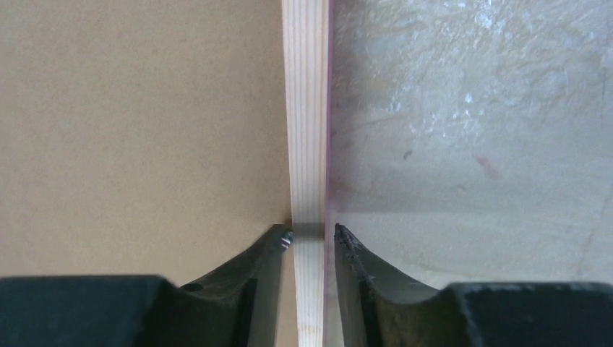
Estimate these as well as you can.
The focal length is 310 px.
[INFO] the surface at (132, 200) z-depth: 6.8 inches.
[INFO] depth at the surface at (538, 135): 5.0 inches.
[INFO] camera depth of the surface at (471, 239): 6.3 inches.
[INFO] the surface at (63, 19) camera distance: 4.9 inches.
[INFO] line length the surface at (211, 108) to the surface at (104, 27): 2.0 inches.
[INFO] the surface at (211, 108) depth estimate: 5.3 inches.
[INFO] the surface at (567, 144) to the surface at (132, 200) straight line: 8.3 inches.
